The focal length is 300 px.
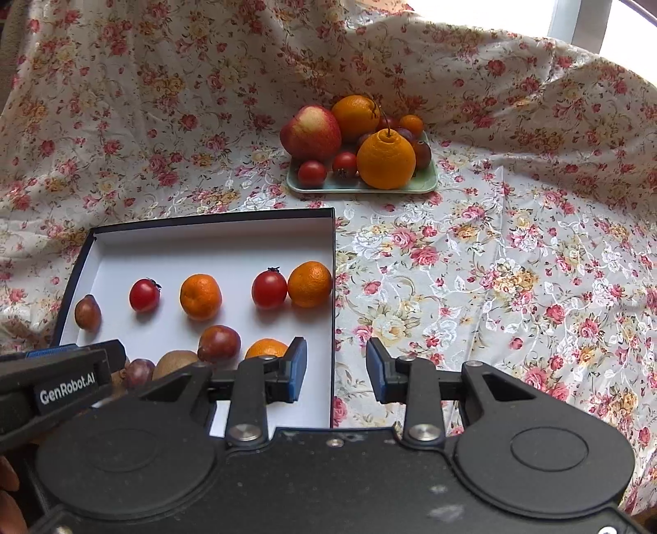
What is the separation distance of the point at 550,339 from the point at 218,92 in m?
0.498

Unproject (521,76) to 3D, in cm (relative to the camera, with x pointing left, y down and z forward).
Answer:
(-24.7, -25.8, 29.5)

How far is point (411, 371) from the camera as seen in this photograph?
0.086 meters

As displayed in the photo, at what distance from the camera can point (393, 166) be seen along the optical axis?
1.012 ft

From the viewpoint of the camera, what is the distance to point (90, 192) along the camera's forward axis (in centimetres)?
31.3

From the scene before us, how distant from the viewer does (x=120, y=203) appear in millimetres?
346

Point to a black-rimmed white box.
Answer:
(329, 255)

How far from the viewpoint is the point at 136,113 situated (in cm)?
31.7

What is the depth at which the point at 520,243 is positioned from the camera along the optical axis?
301 mm

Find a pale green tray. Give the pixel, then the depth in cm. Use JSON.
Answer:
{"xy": [427, 183], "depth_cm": 35.0}

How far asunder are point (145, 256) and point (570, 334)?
47.6 cm

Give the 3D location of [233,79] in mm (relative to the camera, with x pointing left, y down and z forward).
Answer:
(144, -262, 346)

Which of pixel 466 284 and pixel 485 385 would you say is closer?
pixel 485 385

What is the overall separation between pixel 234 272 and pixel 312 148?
166mm

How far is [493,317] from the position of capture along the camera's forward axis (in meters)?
0.259

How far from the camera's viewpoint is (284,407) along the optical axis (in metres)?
0.228

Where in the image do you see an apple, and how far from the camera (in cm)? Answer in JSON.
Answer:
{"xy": [311, 132], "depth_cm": 32.4}

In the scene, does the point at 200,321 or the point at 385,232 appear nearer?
the point at 200,321

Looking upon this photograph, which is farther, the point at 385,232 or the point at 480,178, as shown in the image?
the point at 480,178

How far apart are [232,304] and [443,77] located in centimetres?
38.5
